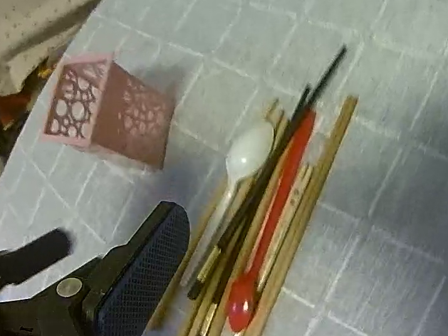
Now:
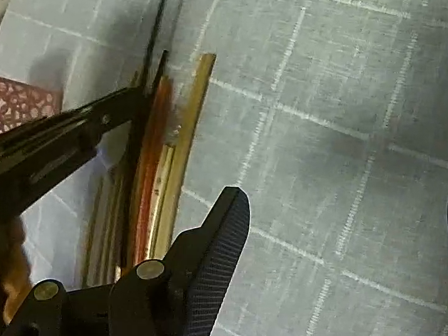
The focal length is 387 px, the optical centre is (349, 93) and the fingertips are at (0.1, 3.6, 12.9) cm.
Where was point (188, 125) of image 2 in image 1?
[329, 151]
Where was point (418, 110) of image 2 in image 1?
out of view
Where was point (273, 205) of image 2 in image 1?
[404, 217]
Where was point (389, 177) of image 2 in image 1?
out of view
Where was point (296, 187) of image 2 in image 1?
[424, 205]
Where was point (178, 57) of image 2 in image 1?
[321, 94]
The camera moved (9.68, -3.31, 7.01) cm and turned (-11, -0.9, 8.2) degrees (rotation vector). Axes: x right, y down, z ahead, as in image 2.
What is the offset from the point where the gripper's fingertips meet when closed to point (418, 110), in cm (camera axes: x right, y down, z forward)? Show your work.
Match in image 1: out of view, so can't triangulate
Depth by eye ≈ 20.2 cm
Right of the camera = (x - centre x) · depth / focal length = (418 - 349) · 20.2 / 387 = 3.6 cm
Down from the camera = (y - centre y) · depth / focal length = (110 - 93) · 20.2 / 387 = 0.9 cm
From the fingertips = (right, down, depth) - fingertips = (3.6, 0.9, 20.2) - (0.1, 3.6, 12.9) = (3.5, -2.7, 7.3) cm
Would the fingertips close on that exact spot? no
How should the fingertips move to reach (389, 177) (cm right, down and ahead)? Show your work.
Match in image 1: out of view, so can't triangulate
Depth by eye ≈ 19.9 cm
Right of the camera = (x - centre x) · depth / focal length = (389 - 349) · 19.9 / 387 = 2.1 cm
Down from the camera = (y - centre y) · depth / focal length = (177 - 93) · 19.9 / 387 = 4.3 cm
From the fingertips = (right, down, depth) - fingertips = (2.1, 4.3, 19.9) - (0.1, 3.6, 12.9) = (2.0, 0.7, 7.0) cm
Would the fingertips close on that exact spot? no
